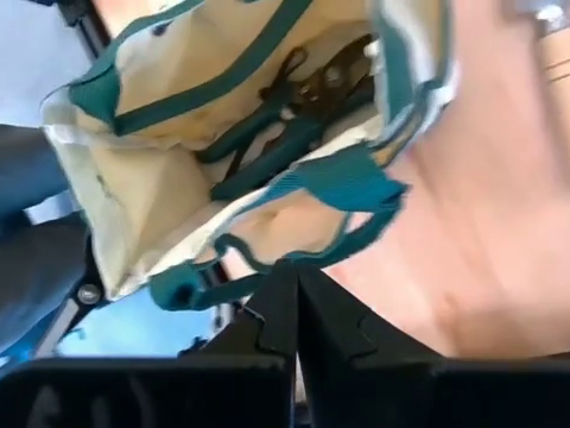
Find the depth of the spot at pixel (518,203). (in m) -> The spot at pixel (518,203) is at a depth of 0.243 m.
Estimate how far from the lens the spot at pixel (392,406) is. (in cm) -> Looking through the camera, the spot at pixel (392,406) is about 4.7 cm away.
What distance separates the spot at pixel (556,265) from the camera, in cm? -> In camera coordinates, the spot at pixel (556,265) has a depth of 24.4 cm.
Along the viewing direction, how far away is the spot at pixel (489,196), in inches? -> In camera coordinates, the spot at pixel (489,196) has a depth of 9.8 in.
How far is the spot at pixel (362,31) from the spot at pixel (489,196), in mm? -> Measured point to point, the spot at pixel (362,31) and the spot at pixel (489,196) are 131 mm apart.
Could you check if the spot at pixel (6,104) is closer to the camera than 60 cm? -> No.
